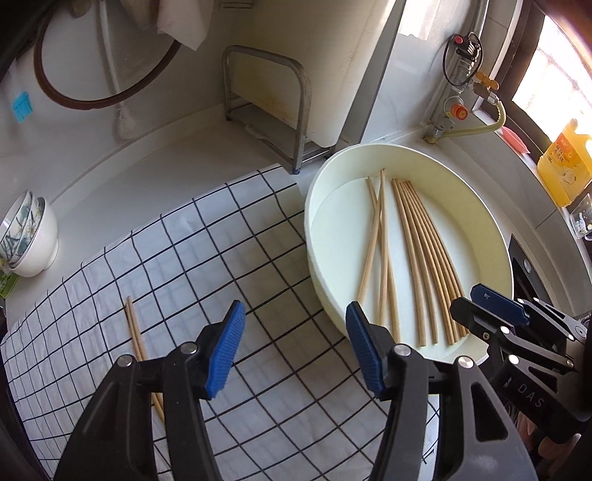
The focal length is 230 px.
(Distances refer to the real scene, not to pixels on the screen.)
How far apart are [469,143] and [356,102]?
0.355 metres

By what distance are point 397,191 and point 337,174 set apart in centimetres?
10.0

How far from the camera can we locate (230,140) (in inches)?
14.34

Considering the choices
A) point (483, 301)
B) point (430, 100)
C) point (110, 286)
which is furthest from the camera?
point (430, 100)

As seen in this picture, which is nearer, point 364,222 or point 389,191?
point 364,222

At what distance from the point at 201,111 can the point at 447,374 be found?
19.00 inches

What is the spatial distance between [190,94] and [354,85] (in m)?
0.295

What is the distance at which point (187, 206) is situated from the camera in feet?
0.831

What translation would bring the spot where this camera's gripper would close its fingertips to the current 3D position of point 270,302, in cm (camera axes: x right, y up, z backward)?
(-2.6, -2.3, -10.4)

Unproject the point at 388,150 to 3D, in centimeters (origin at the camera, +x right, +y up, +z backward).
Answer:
(12.9, 13.5, -27.5)

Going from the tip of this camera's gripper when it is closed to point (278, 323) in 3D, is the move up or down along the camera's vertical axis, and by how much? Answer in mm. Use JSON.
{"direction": "down", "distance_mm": 43}

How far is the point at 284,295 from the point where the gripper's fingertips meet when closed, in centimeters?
11.1

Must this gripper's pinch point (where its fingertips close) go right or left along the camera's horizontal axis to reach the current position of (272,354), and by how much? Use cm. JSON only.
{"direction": "left", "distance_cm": 2.3}

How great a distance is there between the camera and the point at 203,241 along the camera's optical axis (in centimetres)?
25.9

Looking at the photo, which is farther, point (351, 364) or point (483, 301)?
point (351, 364)

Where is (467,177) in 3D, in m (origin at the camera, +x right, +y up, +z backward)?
(0.413, 0.168, -0.409)

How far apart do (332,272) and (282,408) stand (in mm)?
151

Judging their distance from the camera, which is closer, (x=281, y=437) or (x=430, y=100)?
(x=281, y=437)

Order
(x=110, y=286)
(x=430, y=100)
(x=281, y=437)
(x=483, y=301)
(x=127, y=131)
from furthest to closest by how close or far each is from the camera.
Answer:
(x=430, y=100)
(x=127, y=131)
(x=110, y=286)
(x=281, y=437)
(x=483, y=301)

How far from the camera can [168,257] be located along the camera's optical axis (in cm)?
24.4

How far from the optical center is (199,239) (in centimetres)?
25.9

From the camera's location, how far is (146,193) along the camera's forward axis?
0.294m

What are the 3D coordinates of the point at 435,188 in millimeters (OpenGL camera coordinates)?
(221, 93, -299)

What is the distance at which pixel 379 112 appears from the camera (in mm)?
276

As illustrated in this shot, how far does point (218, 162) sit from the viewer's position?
33.3cm

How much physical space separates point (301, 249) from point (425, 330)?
175 millimetres

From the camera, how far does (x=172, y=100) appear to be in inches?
11.42
